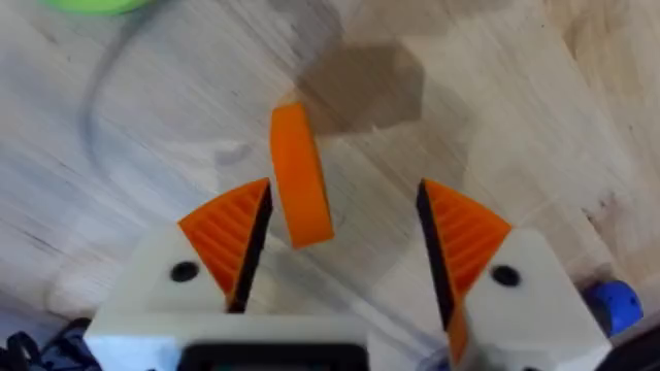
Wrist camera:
[INFO] camera range to pixel column 421, row 350: 36.3 centimeters
[INFO] camera range to pixel column 351, row 176: 26.4 centimeters
[INFO] camera range to pixel column 21, row 99: 21.2 centimeters
[INFO] camera range to pixel column 241, row 138: 24.0 centimeters
[INFO] camera range to pixel column 38, row 130: 22.1 centimeters
